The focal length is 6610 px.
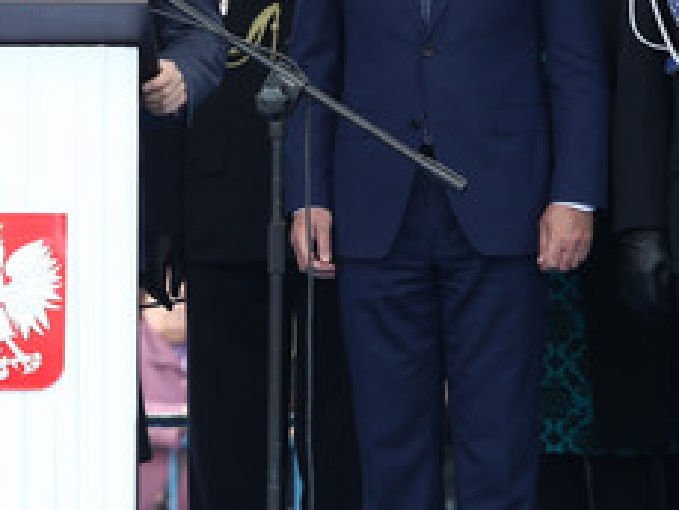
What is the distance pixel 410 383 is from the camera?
1595 cm

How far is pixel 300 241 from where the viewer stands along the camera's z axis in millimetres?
16238

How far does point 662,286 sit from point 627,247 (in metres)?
0.16

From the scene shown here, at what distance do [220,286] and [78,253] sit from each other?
4311mm

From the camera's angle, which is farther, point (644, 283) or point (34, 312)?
point (644, 283)

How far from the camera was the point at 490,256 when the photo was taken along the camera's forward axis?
15868 millimetres

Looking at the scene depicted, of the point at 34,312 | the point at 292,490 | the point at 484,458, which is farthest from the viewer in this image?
the point at 292,490

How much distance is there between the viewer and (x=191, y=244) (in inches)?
688

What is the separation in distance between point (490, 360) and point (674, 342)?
69.9 inches

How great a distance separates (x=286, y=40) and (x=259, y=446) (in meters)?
1.09

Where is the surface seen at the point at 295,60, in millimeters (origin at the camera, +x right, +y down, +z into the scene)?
(-109, -478, 16265)

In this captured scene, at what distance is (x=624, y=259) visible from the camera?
52.5ft

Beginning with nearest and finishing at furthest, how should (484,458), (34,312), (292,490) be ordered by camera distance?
(34,312), (484,458), (292,490)

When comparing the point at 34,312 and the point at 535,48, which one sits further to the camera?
the point at 535,48

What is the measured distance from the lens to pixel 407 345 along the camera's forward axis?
1600cm

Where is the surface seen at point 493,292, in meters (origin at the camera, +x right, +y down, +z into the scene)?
(0.37, 0.09, 15.90)

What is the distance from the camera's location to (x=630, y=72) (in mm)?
15952

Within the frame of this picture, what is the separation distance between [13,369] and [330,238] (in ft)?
10.2

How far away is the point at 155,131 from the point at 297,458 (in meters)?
1.07

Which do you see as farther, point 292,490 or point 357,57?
point 292,490

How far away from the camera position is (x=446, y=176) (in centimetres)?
1345

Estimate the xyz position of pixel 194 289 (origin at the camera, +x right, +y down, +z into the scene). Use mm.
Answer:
(-386, 91, 17591)

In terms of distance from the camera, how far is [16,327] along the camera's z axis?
13153 mm
